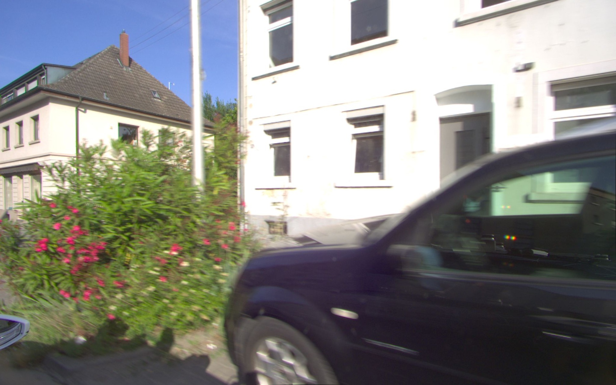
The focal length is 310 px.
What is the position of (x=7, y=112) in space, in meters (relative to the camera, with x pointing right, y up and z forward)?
(-19.84, 5.42, 20.76)

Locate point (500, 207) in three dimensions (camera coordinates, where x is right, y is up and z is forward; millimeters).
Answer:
(846, -38, 1390)

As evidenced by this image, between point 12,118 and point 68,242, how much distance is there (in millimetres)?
24653

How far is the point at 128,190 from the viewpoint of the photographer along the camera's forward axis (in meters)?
3.42

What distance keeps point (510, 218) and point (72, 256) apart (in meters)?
3.82

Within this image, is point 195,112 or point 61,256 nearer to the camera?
point 61,256

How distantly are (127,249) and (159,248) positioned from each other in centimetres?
36

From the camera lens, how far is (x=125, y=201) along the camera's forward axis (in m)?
3.41

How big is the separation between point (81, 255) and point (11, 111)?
25.0m

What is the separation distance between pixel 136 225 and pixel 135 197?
39cm

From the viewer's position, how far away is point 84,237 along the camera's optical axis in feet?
10.8

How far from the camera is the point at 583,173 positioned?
1319 millimetres

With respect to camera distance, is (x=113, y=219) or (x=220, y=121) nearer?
(x=113, y=219)

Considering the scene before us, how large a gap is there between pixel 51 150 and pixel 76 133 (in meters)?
1.59

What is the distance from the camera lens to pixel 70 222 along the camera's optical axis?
3355 millimetres

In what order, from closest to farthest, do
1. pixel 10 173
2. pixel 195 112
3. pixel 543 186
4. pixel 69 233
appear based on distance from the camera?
pixel 543 186 → pixel 69 233 → pixel 195 112 → pixel 10 173

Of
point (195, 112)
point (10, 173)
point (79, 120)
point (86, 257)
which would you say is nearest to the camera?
point (86, 257)

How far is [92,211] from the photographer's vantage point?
3632 millimetres

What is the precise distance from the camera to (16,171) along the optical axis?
20181 millimetres

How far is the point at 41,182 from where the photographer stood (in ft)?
63.6

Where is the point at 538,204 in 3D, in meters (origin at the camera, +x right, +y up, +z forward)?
(0.95, -0.03, 1.30)

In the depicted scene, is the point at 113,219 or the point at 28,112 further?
the point at 28,112

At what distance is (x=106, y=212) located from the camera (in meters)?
3.95
